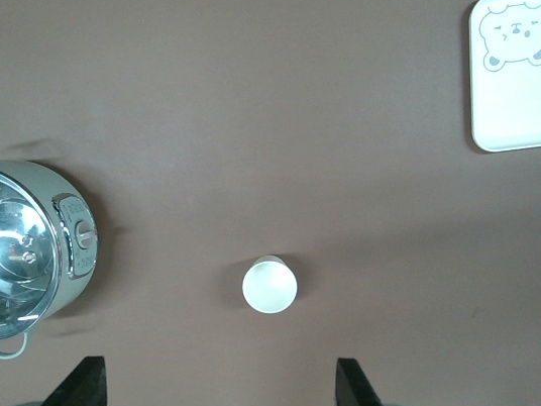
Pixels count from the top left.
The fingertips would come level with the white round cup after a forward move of 38 centimeters.
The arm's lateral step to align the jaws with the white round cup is 4 centimeters right.
